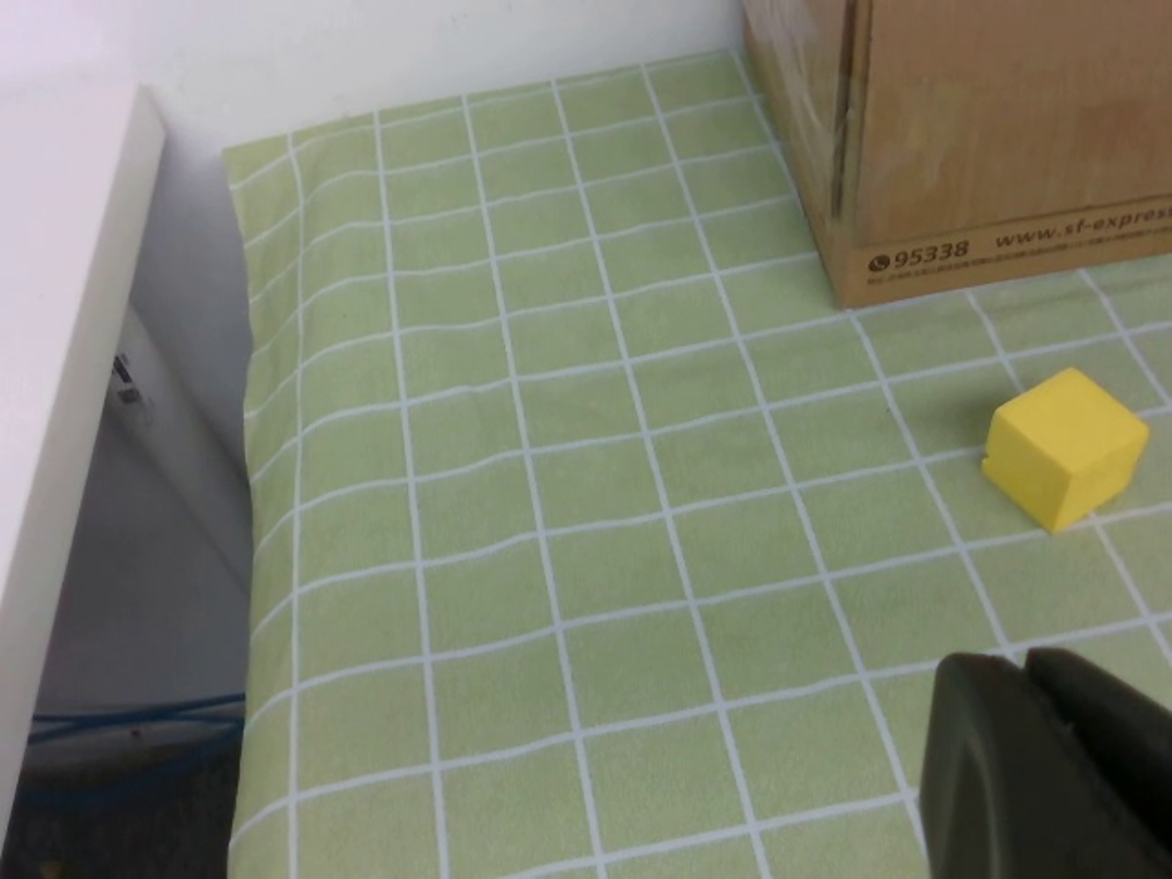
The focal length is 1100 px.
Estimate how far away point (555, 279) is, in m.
0.52
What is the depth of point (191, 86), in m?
0.62
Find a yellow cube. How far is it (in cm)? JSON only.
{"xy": [1063, 445], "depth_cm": 37.6}
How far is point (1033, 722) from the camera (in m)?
0.09
